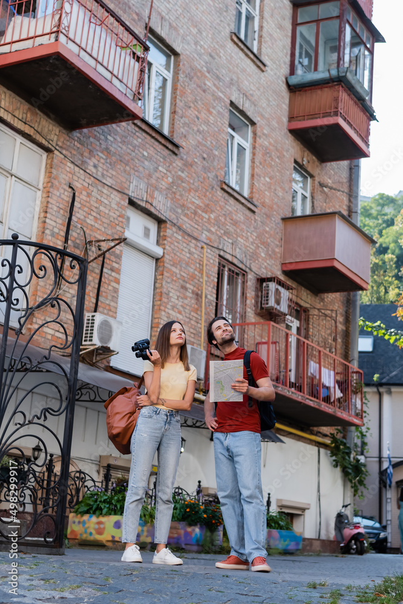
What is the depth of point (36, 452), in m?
9.633
